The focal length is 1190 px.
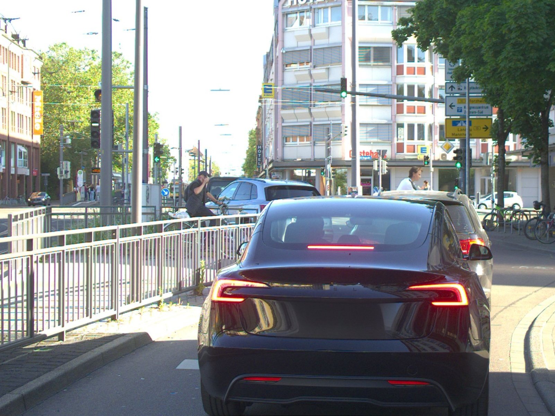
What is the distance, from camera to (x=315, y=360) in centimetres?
687

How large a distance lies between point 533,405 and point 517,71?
21.2m

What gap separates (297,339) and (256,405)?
1.53ft

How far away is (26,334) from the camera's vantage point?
9468 millimetres

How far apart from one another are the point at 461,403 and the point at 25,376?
11.0 ft

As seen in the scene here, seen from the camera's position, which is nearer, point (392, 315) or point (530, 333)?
point (392, 315)

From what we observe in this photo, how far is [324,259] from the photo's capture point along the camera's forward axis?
22.7 ft

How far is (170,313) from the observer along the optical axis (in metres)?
12.9

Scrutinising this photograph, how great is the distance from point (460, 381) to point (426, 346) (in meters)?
0.28

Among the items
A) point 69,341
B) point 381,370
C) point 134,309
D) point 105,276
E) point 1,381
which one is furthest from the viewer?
point 134,309

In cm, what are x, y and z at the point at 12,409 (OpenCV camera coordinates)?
(-167, 127, 755)

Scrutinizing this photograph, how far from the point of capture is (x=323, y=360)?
6.88m

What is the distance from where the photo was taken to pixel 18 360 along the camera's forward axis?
9.42m

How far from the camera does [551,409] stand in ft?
27.3

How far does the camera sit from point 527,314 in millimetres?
14082

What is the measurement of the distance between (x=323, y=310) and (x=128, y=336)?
14.8 ft

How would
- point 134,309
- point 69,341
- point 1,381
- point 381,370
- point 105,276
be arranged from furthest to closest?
point 134,309 > point 105,276 > point 69,341 > point 1,381 > point 381,370

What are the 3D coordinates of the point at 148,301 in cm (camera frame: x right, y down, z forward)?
(-134, 97, 1246)

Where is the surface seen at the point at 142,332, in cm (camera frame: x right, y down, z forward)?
(-128, 117, 1125)

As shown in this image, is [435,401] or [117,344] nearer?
[435,401]

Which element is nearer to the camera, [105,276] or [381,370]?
[381,370]

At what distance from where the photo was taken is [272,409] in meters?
7.60

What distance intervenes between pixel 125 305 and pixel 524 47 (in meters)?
18.4
